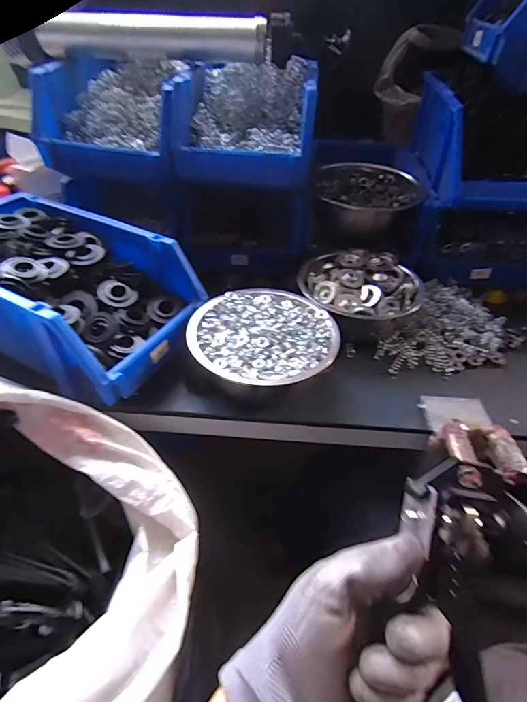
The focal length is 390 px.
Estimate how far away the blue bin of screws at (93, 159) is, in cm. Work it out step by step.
Opposite edges: (32, 119), (170, 119)
True size ≈ 21.5 cm
Apparent size = 170 - 32 = 138 px
Distance = focal length · true size / apparent size = 390 · 21.5 / 138 = 60.8 cm
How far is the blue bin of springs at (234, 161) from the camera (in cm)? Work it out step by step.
Opposite edges: (170, 124), (314, 124)
True size ≈ 22.6 cm
Apparent size = 314 - 170 = 144 px
Distance = focal length · true size / apparent size = 390 · 22.6 / 144 = 61.2 cm
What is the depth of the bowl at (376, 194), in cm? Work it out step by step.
Opposite edges: (315, 196), (425, 196)
True size ≈ 19.7 cm
Apparent size = 425 - 315 = 110 px
Distance = focal length · true size / apparent size = 390 · 19.7 / 110 = 69.8 cm
